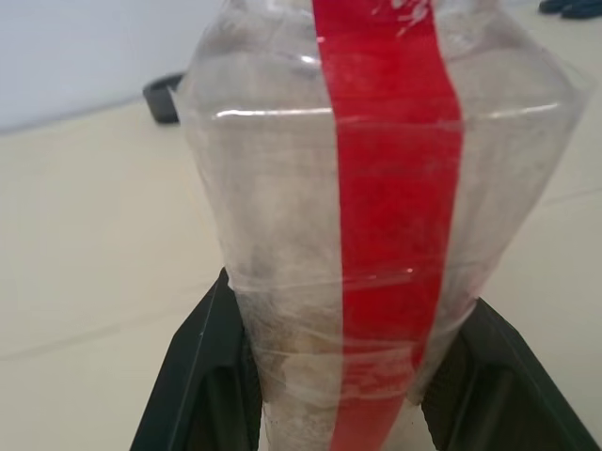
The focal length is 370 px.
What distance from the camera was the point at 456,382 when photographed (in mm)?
64

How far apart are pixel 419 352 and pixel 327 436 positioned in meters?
0.03

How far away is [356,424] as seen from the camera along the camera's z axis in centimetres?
6.9

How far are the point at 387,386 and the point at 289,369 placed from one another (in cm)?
1.7

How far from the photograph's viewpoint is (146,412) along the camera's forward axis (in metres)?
0.06

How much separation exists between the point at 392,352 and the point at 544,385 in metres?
0.03

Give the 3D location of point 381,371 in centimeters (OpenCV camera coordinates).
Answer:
(1.4, 2.5, 6.3)

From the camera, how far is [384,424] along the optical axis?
7.0 centimetres

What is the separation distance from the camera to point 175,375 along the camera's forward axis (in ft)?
0.19

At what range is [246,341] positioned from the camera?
0.211ft

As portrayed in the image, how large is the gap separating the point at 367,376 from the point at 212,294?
0.03 m

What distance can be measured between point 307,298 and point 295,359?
1.2cm

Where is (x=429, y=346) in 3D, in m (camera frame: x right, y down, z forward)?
(0.022, 0.020, 0.063)

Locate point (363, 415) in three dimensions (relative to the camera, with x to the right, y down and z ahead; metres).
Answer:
(0.012, 0.035, 0.068)

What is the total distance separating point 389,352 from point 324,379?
1.2 cm

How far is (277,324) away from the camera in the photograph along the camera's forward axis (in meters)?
0.06

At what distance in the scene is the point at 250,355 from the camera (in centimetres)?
6.5

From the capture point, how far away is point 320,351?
61mm
